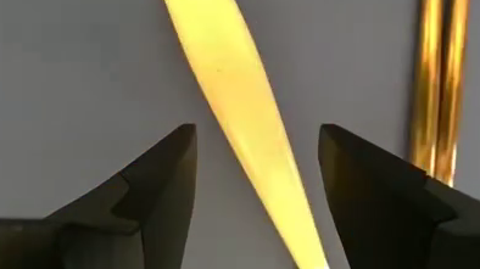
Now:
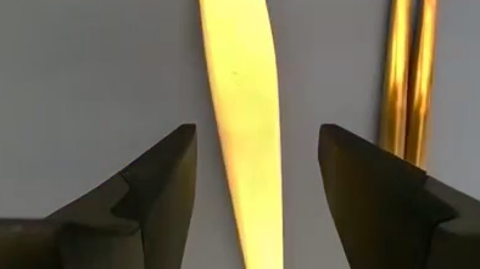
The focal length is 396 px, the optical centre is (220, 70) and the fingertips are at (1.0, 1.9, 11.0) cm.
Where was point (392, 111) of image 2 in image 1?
[425, 86]
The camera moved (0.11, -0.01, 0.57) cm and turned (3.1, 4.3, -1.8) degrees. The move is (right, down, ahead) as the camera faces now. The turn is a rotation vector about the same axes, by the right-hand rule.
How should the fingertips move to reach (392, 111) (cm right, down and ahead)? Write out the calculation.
In image 1: (425, 86)
Lens distortion: small
Without the rotation = (425, 86) rotated by (-3.1, -4.3, 1.8) degrees = (388, 112)
Disparity in x = 388 - 392 = -4 px, too small to triangulate
Estimated depth ≈ 14.0 cm
Right of the camera = (x - centre x) · depth / focal length = (392 - 220) · 14.0 / 396 = 6.1 cm
Down from the camera = (y - centre y) · depth / focal length = (111 - 70) · 14.0 / 396 = 1.4 cm
From the fingertips = (right, down, depth) - fingertips = (6.1, 1.4, 14.0) - (1.0, 1.9, 11.0) = (5.1, -0.5, 3.0) cm
Would closing now pinch that exact spot? no
